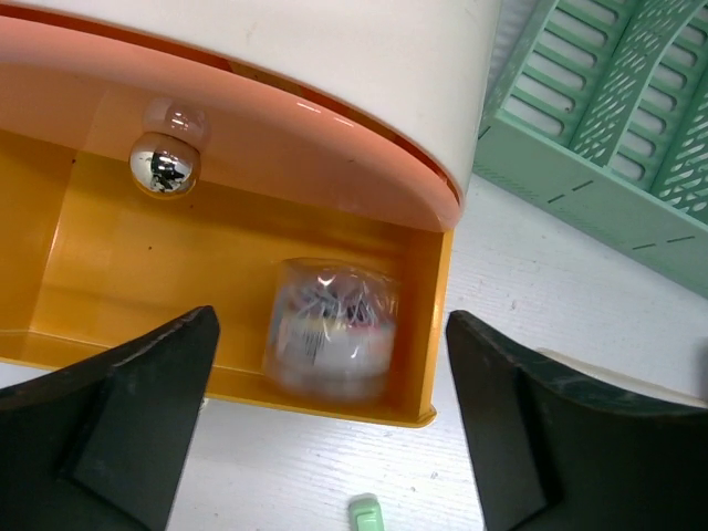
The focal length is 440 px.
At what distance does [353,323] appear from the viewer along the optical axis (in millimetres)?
197

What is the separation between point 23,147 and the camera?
0.215m

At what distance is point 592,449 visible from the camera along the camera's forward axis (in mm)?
62

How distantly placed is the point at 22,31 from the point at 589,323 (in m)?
0.394

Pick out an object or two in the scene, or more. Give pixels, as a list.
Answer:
- clear jar (332,326)
- drawer (134,277)

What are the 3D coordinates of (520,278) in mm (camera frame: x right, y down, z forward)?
(146, 7, 361)

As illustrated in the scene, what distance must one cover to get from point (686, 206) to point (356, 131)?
33.8 centimetres

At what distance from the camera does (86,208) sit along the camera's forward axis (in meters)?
0.255

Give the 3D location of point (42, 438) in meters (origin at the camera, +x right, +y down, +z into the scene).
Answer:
(-0.048, 0.027, 0.068)

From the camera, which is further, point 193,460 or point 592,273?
point 592,273

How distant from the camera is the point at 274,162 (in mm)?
146

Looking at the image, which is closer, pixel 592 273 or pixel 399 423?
pixel 399 423

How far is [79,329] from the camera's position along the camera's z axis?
0.251 m

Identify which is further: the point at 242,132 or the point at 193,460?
the point at 193,460

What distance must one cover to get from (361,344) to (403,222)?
0.189 ft

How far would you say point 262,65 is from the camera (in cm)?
10.9

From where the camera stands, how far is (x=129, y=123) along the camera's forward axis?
140mm

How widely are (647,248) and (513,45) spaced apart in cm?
20.3
